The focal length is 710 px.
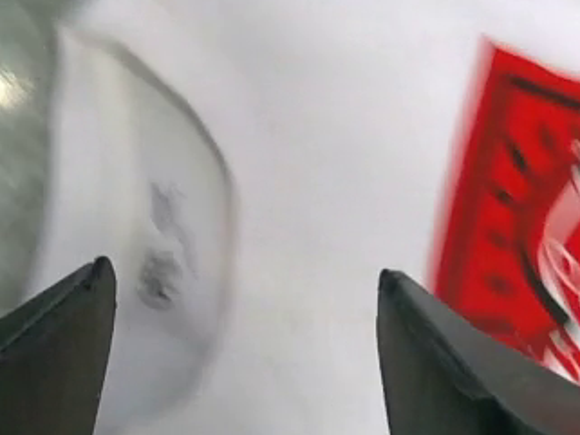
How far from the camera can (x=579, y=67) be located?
13.61 inches

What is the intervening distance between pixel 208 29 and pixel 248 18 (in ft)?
0.056

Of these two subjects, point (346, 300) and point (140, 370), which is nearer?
point (140, 370)

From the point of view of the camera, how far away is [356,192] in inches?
11.77

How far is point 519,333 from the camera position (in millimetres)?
346

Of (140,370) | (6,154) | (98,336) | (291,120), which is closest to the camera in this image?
(98,336)

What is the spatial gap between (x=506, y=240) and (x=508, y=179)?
0.095ft

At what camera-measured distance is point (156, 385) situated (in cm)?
26.9

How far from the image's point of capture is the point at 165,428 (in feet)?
0.892

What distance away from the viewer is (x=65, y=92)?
0.816ft

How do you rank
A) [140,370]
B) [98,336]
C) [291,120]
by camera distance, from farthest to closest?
1. [291,120]
2. [140,370]
3. [98,336]

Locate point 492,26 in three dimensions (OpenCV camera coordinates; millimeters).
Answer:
(92, -87, 320)

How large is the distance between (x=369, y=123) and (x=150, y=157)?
9.5cm

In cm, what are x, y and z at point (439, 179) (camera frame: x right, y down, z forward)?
(6.6, -1.7, 31.5)

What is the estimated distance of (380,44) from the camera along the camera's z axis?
0.981ft

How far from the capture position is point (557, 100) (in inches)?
13.50

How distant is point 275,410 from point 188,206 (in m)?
0.091

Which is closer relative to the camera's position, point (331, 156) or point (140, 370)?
point (140, 370)

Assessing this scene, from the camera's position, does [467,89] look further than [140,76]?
Yes

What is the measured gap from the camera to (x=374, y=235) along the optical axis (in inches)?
11.94

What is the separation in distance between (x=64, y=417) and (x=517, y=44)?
0.278m

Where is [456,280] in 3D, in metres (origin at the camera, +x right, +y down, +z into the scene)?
(0.076, 0.029, 0.326)
